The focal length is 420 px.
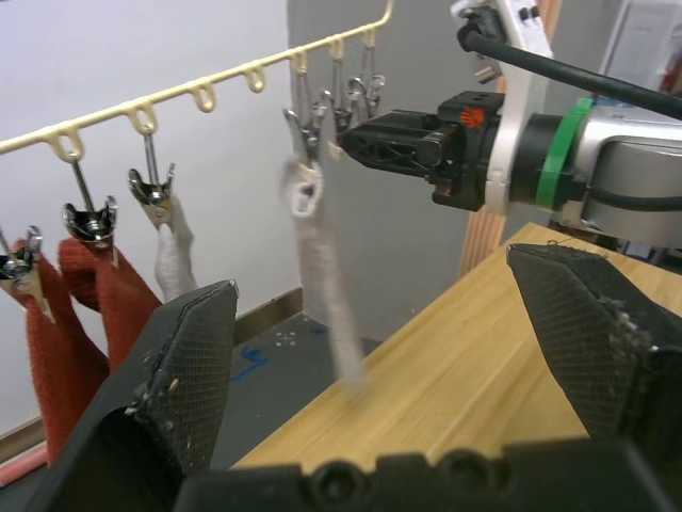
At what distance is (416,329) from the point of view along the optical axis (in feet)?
1.325

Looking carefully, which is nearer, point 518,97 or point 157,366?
point 157,366

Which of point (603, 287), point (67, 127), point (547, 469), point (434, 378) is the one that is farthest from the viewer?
point (434, 378)

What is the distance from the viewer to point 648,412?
0.063 m

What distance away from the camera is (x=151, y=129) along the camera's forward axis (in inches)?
7.87

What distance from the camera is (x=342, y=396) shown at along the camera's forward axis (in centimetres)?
34.6

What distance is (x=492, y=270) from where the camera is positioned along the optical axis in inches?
19.25

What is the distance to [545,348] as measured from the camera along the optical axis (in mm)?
92

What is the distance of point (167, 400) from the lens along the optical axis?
0.065 metres

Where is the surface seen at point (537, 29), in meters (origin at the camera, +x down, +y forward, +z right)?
(-0.105, 0.195, 0.090)

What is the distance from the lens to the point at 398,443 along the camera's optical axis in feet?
1.042

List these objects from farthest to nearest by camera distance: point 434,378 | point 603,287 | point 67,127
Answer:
point 434,378 → point 67,127 → point 603,287

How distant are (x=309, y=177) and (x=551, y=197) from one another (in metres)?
0.127

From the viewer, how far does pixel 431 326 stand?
0.408m

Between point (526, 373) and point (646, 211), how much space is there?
228 millimetres

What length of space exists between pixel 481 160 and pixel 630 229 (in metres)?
0.075

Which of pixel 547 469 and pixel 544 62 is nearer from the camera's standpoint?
pixel 547 469

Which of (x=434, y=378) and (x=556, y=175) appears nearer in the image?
(x=556, y=175)

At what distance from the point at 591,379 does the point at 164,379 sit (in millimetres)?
71

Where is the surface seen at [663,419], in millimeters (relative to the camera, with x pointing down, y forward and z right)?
(24, 62, 47)

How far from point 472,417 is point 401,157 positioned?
227mm

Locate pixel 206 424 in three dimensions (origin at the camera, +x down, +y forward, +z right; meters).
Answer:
(0.031, 0.077, -0.026)
